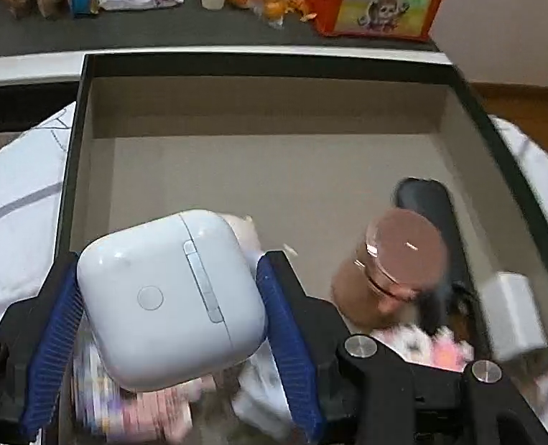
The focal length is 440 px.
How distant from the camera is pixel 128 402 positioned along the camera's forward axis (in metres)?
0.17

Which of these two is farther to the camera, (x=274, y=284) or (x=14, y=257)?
(x=14, y=257)

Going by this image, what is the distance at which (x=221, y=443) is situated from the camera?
185 mm

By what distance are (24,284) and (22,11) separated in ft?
2.89

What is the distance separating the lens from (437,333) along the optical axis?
22.1 cm

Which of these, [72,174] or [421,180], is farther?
[421,180]

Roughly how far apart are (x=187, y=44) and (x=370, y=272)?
2.476 feet

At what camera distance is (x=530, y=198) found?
0.24m

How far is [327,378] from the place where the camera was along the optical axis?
3.06 inches

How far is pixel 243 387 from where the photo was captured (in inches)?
7.00

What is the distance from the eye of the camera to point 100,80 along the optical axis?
0.24 meters

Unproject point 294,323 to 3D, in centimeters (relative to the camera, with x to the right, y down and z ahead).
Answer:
(0.5, 2.1, 9.1)

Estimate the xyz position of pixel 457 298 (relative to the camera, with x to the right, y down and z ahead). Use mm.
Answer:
(105, 46, 235)

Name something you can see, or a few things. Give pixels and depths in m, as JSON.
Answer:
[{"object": "white earbud case", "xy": [171, 298], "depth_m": 0.099}]

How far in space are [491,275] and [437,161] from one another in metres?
0.10

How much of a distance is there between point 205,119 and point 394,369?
0.781 feet

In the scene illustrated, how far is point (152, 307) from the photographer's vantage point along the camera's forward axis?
9.7 cm

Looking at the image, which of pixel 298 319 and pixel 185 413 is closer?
pixel 298 319
